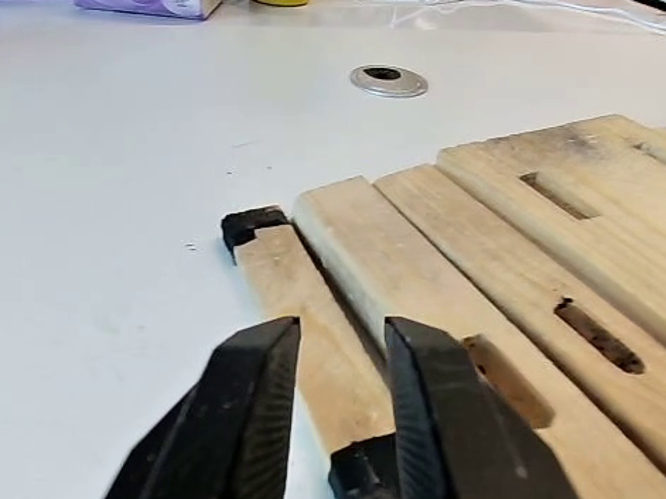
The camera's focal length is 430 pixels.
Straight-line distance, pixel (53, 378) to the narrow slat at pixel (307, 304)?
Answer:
0.081 m
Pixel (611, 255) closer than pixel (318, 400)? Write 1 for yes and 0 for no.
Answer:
0
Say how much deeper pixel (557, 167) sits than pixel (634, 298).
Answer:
0.066 m
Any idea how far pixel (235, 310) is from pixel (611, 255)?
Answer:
0.141 m
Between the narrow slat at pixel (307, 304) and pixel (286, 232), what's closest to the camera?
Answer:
the narrow slat at pixel (307, 304)
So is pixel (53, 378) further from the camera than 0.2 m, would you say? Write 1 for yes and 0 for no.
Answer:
0
